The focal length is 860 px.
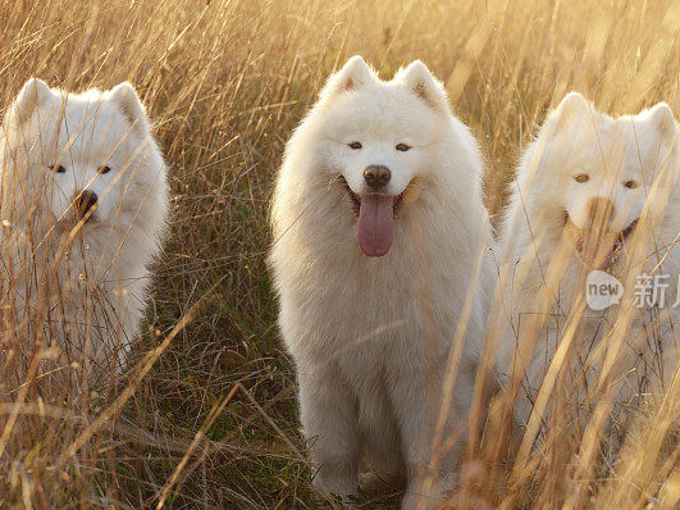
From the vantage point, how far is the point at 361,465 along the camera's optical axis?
363 centimetres

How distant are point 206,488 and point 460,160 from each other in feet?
4.79

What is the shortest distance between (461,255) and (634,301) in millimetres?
745

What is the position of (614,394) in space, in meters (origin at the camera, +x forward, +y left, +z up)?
(2.39, -0.77, -0.39)

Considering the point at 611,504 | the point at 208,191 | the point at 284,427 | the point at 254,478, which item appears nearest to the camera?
the point at 611,504

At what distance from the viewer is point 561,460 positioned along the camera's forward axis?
2.18 meters

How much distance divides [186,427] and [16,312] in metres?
0.99

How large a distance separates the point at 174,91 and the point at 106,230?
120 cm

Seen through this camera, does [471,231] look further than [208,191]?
No

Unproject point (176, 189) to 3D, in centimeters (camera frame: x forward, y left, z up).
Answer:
(419, 79, 32)

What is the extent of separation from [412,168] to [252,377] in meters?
1.25

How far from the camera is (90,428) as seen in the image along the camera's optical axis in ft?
6.20

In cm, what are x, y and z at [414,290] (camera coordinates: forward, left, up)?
(301, -26, -12)

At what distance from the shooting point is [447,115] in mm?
3237

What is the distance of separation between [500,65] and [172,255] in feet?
8.80

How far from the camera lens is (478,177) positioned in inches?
127

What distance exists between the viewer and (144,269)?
349 centimetres

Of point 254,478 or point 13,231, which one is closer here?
point 13,231

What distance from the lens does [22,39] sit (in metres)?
3.37

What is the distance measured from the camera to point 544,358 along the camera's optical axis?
2877 millimetres

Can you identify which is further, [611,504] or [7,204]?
[7,204]

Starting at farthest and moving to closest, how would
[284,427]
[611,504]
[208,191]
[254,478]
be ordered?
1. [208,191]
2. [284,427]
3. [254,478]
4. [611,504]

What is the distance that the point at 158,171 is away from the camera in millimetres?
3477
